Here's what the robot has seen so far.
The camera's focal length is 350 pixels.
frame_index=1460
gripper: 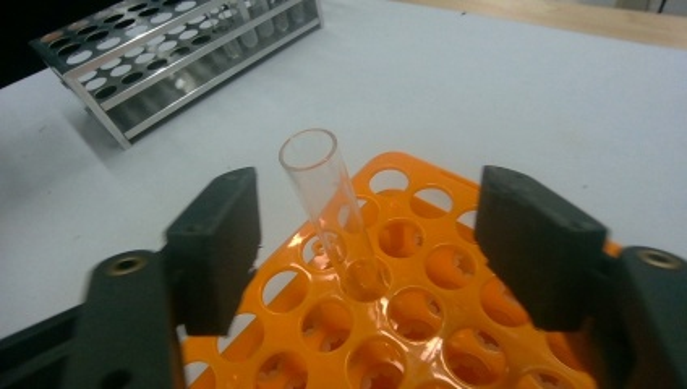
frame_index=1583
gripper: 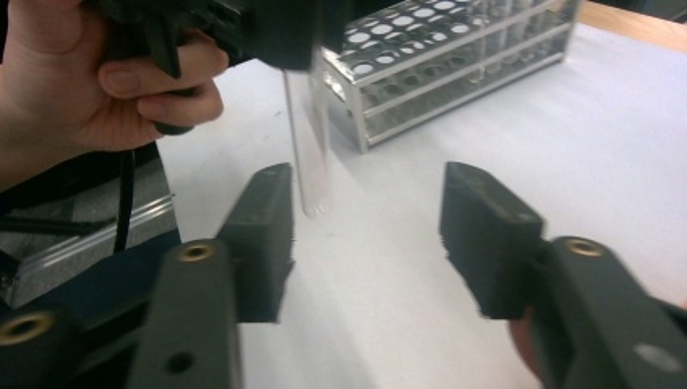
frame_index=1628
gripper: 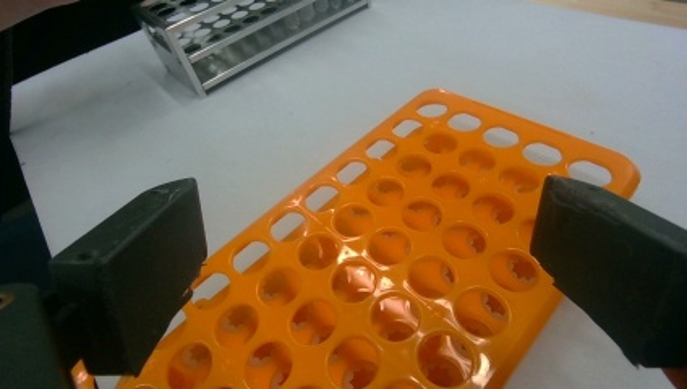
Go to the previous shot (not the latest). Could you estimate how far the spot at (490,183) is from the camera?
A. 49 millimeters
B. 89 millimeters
B.
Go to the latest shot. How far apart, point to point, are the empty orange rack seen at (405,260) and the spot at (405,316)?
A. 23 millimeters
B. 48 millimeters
A.
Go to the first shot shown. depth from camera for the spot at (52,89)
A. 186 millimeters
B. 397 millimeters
B.
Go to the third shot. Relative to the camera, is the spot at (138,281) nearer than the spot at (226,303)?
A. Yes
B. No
A.
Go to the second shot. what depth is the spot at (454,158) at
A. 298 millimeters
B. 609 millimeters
A.
